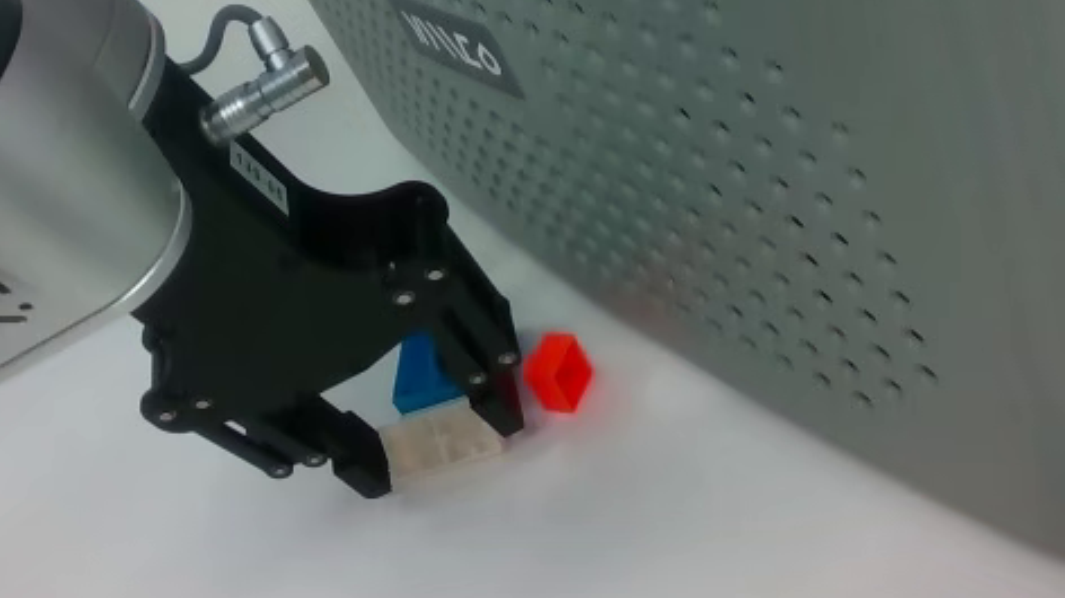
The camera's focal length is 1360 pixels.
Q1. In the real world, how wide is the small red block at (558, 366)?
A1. ~19 millimetres

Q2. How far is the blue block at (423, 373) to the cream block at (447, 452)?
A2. ~27 millimetres

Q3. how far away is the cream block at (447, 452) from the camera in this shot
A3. ~371 millimetres

